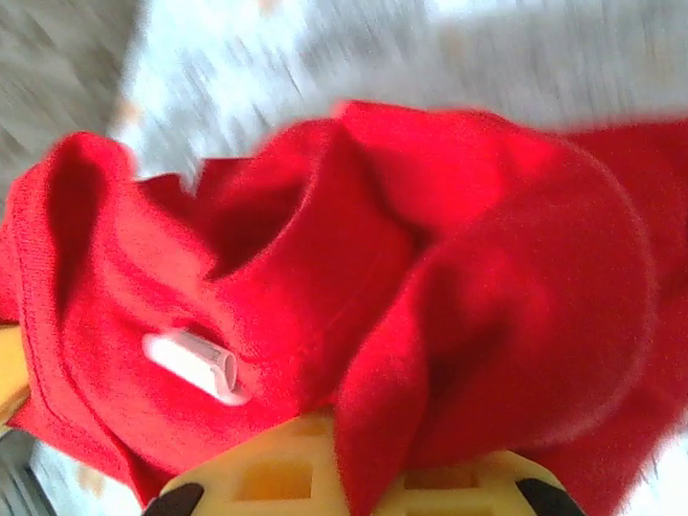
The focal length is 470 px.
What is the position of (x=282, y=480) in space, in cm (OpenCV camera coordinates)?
(-0.9, 3.4, 7.2)

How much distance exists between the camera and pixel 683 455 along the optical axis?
16.3 cm

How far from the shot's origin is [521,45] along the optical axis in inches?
9.09

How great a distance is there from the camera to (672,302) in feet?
0.478

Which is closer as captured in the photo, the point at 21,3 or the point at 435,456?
the point at 435,456

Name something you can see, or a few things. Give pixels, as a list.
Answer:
- t-shirt (446, 309)
- white neck label (193, 365)

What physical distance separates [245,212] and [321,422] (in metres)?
0.066

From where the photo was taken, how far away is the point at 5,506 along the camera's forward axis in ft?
1.986

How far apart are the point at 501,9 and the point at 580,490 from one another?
228 mm

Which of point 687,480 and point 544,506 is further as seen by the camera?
point 687,480

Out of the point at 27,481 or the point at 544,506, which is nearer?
the point at 544,506

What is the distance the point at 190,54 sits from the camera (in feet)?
1.594

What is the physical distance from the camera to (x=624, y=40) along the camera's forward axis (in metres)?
0.198

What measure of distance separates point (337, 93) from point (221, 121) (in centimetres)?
14.7

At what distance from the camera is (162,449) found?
0.128 meters

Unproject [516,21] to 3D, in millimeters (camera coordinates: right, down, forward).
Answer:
(88, -121, 235)

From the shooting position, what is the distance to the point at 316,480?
0.065 metres
